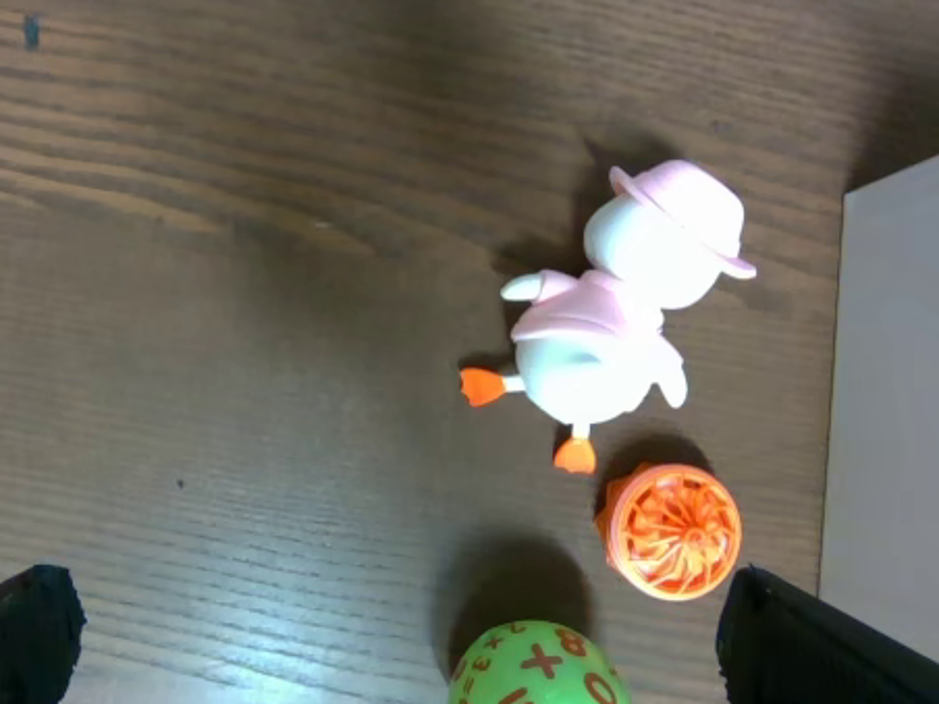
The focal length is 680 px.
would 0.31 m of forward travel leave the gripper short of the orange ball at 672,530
no
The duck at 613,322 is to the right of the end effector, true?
yes
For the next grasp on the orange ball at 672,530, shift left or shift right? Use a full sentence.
Relative to the end effector, the orange ball at 672,530 falls on the right.
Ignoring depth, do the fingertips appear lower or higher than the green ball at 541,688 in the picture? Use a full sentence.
The fingertips are higher in the picture.
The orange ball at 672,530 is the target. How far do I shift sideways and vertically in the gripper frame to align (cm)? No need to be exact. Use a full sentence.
To center the orange ball at 672,530 on the tool axis, the gripper moves 11 cm to the right and 10 cm down.
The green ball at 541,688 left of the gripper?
no
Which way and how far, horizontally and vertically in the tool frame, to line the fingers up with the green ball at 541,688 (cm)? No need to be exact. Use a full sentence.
Aligning the claw with the green ball at 541,688 in the gripper's own frame takes 5 cm to the right and 12 cm down.
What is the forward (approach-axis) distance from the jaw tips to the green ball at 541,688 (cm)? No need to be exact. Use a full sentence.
Along the gripper's pointing direction, the green ball at 541,688 lies ahead of the fingertips by 8 cm.
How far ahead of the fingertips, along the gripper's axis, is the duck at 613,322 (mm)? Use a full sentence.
In the pointing direction, the distance still to close between the jaws and the duck at 613,322 is 150 mm.
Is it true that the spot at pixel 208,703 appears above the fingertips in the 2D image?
No.
